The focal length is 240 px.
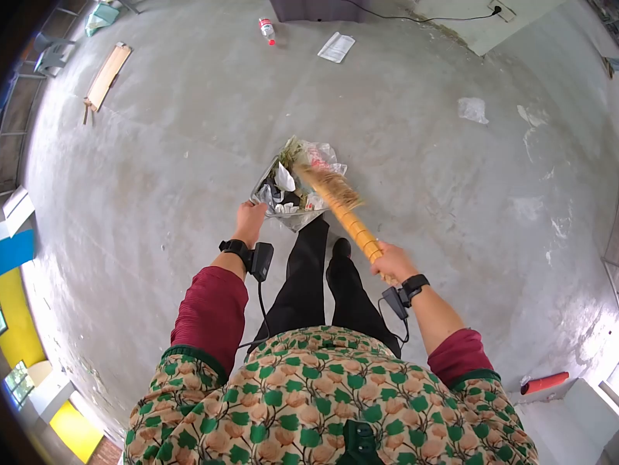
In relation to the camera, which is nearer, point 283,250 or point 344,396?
point 344,396

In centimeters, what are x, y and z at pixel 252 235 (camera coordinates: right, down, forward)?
(-11.5, 0.6, 47.1)

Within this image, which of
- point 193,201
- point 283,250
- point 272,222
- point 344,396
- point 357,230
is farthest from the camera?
point 193,201

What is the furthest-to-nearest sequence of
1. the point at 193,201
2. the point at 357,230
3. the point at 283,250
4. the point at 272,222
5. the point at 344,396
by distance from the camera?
the point at 193,201 > the point at 283,250 > the point at 272,222 > the point at 357,230 > the point at 344,396

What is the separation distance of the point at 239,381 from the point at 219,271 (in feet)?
0.631

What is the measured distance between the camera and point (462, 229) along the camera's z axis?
109.0 cm

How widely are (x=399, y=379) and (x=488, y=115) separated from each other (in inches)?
55.96

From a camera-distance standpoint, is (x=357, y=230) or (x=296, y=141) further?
(x=296, y=141)

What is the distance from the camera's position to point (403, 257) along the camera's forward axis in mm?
445

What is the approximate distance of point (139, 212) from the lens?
125.5 centimetres

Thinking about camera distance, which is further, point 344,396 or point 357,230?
point 357,230

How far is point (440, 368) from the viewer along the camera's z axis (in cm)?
27.5

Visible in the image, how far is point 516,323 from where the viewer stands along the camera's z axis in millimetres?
1128

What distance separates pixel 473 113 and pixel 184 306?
140.1cm

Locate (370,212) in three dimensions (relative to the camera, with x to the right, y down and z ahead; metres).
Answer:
(0.292, -0.097, 1.120)

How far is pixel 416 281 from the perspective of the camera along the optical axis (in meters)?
0.390

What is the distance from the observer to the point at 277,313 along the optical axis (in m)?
0.548

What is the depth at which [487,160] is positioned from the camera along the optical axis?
39.82 inches

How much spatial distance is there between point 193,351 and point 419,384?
24.4 centimetres

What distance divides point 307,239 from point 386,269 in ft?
1.653

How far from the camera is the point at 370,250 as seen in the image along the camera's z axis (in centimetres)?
55.4

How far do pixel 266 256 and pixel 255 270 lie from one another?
3.6cm

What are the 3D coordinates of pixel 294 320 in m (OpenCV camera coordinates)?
(-0.039, 0.205, 0.534)
